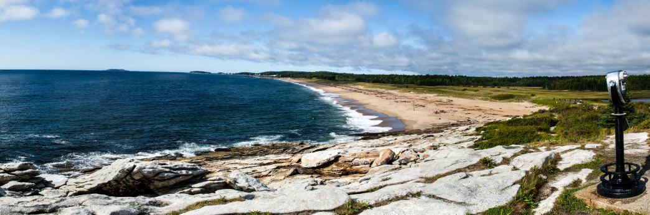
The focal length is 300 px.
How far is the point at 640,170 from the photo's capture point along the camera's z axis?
28.8ft

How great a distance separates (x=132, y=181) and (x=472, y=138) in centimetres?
2182

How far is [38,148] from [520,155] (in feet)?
118

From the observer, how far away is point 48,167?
21.9 m

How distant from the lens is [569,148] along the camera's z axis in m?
12.6

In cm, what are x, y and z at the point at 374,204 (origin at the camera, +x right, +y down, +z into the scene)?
(134, 262, 826)

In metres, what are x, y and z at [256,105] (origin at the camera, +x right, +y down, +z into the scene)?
(-14.07, -0.32, 62.88)

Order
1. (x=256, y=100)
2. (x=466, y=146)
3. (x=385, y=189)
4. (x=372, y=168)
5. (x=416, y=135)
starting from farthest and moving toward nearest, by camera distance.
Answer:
(x=256, y=100) > (x=416, y=135) > (x=466, y=146) > (x=372, y=168) > (x=385, y=189)

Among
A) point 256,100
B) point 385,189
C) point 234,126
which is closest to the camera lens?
point 385,189

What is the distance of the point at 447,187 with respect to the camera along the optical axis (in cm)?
918

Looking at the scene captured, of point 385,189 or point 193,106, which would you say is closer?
point 385,189

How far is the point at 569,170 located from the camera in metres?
10.0

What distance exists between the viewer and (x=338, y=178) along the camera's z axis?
15.5 metres

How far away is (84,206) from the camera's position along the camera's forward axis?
353 inches

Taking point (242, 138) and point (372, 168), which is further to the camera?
point (242, 138)

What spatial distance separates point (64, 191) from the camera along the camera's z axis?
42.7 feet

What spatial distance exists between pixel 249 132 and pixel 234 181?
76.8ft

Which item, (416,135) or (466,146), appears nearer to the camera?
(466,146)

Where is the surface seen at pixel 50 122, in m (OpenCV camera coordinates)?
(-34.18, 1.90, 37.88)

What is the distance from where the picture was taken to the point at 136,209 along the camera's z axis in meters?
8.66

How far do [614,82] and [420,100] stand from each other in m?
66.7

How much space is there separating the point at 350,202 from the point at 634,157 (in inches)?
396

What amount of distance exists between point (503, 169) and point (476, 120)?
3218cm
